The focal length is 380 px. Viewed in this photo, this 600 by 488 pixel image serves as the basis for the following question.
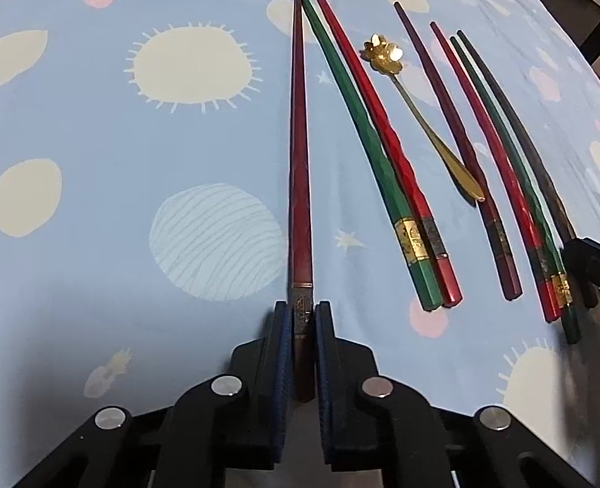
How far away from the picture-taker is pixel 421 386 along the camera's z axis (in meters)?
0.131

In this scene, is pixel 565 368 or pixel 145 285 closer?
pixel 145 285

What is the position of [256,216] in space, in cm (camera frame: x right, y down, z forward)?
(-1.6, -1.0, 14.4)

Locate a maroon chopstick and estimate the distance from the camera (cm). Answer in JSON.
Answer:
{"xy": [300, 157], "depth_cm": 16.1}

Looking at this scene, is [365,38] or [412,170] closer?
[412,170]

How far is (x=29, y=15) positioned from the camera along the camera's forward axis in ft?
0.503

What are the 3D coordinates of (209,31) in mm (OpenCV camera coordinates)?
(-51, -116, 183)

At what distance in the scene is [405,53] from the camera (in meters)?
0.224

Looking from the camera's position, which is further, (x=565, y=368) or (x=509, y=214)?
(x=509, y=214)

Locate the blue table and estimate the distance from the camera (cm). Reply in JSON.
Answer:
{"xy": [53, 133], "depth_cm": 13.3}

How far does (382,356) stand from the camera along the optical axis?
0.437 feet

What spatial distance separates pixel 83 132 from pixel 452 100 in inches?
8.19

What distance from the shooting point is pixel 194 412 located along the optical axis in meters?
0.068

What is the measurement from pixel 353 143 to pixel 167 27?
0.122 m

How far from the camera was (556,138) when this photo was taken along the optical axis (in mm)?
240

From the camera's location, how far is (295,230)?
0.474 ft

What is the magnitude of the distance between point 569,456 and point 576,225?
0.145 meters

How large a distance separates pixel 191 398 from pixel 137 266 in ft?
0.214

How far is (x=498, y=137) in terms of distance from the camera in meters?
0.212
